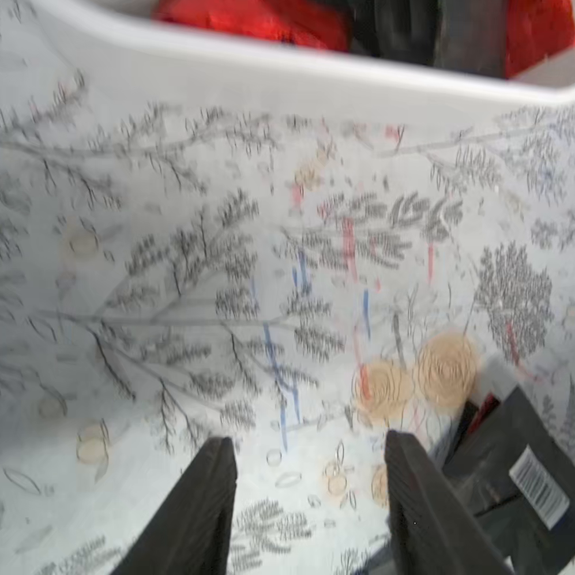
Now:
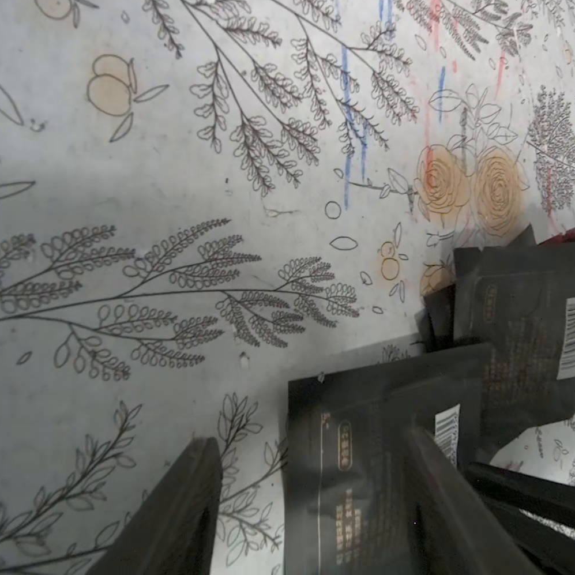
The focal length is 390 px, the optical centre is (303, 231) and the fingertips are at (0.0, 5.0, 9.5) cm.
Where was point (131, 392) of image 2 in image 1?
out of view
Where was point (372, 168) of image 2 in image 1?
[306, 407]
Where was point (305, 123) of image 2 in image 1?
[239, 400]
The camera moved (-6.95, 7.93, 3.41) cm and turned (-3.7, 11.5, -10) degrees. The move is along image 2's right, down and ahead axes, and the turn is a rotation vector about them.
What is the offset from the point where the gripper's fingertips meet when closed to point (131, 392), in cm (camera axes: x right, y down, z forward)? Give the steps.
Match in image 1: out of view, so can't triangulate
Estimated depth ≈ 9.5 cm
Right of the camera ≈ -4.2 cm
Down from the camera ≈ 3.7 cm
Offset = (right, down, depth) − fingertips = (-4.2, 3.7, 9.5) − (0.0, 5.0, 9.5) = (-4.2, -1.3, 0.0) cm
Is that point where the fingertips would close? maybe
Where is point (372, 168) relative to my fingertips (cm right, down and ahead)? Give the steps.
Match in image 1: (306, 407)
Lens distortion: small, but non-square pixels can throw off triangulation
Estimated depth ≈ 13.8 cm
Right of the camera = (x − centre x) × depth ÷ focal length = (372 − 303) × 13.8 ÷ 390 = 2.4 cm
Down from the camera = (y − centre y) × depth ÷ focal length = (168 − 231) × 13.8 ÷ 390 = -2.2 cm
Offset = (right, down, depth) − fingertips = (2.4, -2.2, 13.8) − (0.0, 5.0, 9.5) = (2.4, -7.2, 4.3) cm
Is that point where the fingertips would close? no
